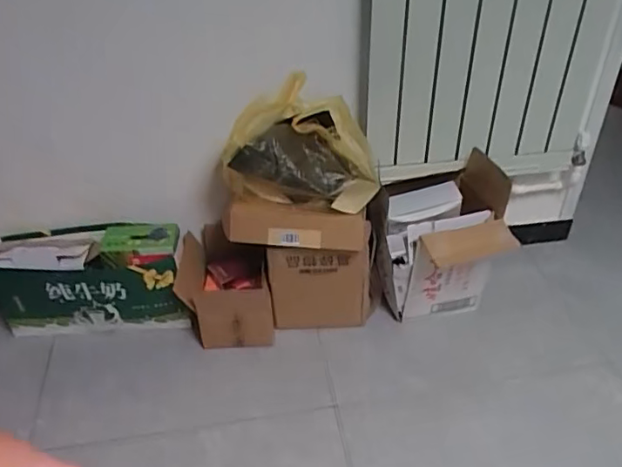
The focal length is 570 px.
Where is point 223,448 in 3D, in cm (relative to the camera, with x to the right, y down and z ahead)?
(-21.1, 51.6, 137.4)

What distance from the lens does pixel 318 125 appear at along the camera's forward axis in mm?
1342

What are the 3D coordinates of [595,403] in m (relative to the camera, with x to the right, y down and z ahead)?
(0.722, 0.433, 1.451)

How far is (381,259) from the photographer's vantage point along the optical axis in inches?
61.67

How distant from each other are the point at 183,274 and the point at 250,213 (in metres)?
0.276

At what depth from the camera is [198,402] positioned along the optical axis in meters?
1.429

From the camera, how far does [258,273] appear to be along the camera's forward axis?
5.085 feet

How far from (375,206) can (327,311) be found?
335 mm

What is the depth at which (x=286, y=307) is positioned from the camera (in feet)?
5.350

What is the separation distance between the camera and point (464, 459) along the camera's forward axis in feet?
4.476

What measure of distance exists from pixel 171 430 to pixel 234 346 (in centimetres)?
28.6

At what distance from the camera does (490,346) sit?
1.614 metres

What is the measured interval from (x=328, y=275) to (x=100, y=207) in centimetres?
63.5

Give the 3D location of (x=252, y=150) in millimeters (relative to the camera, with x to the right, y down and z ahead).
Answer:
(-132, -187, 1282)

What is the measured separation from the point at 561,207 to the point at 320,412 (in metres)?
1.018

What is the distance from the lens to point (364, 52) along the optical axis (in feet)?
4.966

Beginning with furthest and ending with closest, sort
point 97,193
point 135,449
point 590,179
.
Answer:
point 590,179 > point 97,193 > point 135,449

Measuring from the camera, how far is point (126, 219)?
1561mm

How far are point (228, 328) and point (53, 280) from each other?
47.6 cm

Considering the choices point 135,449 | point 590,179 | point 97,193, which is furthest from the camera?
point 590,179

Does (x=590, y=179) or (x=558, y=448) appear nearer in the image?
(x=558, y=448)

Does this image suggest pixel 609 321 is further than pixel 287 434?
Yes
